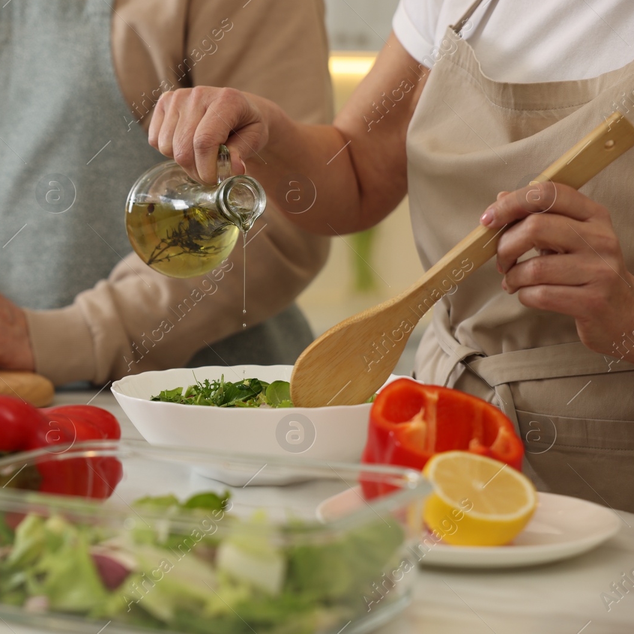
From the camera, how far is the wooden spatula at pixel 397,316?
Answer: About 1058 millimeters.
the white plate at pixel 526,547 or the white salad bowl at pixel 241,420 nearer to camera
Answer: The white plate.
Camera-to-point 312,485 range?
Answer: About 823 millimeters.
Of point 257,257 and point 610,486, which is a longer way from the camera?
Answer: Point 257,257.
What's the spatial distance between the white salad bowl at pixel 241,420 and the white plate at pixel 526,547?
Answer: About 231 millimeters.
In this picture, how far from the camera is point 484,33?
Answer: About 1228 millimeters.
